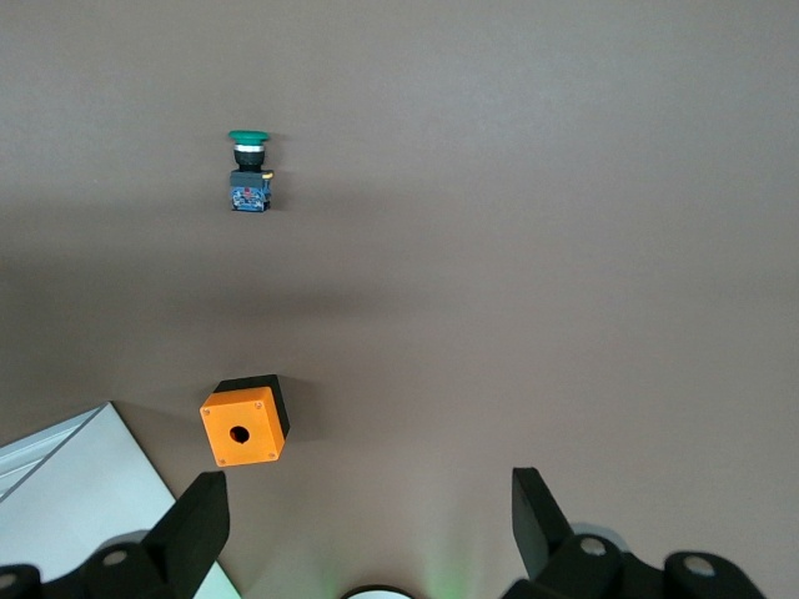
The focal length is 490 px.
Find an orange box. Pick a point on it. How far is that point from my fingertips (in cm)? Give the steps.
Where the fingertips would meet: at (370, 477), depth ≈ 16.4 cm
Orange box: at (245, 418), depth ≈ 53.1 cm
Forward = object depth − fingertip depth = 53.1 − 16.4 = 36.7 cm
Right of the fingertips ≈ -16.2 cm
Down from the fingertips ≈ 7.0 cm
Distance = √(forward² + right² + down²) = √(36.7² + (-16.2)² + 7.0²) = 40.7 cm
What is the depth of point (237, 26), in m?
0.463
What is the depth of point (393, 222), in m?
0.523
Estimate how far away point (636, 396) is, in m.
0.589
